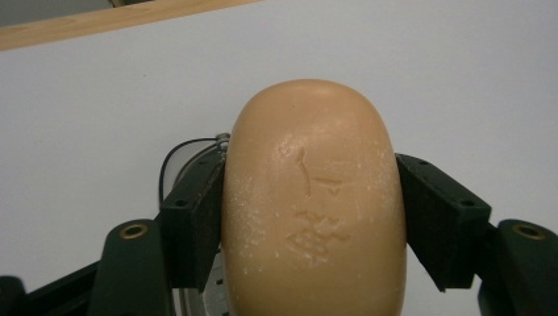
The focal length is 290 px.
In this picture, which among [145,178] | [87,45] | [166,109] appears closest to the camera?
[145,178]

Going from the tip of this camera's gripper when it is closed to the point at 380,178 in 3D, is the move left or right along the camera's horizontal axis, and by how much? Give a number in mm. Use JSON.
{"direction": "right", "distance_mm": 19}

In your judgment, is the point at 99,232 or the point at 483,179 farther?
the point at 483,179

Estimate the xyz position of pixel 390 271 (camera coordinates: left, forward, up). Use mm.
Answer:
(-30, 75, -30)

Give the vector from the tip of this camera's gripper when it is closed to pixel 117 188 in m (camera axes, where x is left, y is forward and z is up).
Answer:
(0.126, 0.093, -0.016)

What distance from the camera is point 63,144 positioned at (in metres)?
0.22

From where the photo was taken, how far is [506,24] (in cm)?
32.3

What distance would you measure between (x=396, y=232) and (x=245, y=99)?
198 millimetres

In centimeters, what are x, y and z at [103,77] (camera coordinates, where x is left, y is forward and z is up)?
(16.1, 26.1, 7.4)

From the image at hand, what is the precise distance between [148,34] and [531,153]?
1.210ft

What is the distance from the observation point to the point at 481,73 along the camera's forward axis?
0.917 feet

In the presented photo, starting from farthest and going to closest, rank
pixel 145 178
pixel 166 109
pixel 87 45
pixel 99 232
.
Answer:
pixel 87 45 > pixel 166 109 > pixel 145 178 > pixel 99 232

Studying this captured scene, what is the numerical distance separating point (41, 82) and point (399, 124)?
0.32m

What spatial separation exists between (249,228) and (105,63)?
271 mm

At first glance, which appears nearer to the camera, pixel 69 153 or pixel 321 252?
pixel 321 252

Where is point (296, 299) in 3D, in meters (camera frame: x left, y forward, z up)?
(-0.005, 0.069, -0.035)

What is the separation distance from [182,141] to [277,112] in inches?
6.34

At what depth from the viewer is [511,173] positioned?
0.22 meters

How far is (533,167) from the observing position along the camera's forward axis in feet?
0.74

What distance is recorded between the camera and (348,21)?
0.32 m

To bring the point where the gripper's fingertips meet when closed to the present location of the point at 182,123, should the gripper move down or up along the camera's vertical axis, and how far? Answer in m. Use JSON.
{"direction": "up", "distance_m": 0.035}

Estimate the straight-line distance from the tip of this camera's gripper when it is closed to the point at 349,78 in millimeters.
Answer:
186

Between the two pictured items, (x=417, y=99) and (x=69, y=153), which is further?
(x=417, y=99)

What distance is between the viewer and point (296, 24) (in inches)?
12.19

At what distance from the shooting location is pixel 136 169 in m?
0.21

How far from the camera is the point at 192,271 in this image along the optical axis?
0.228 feet
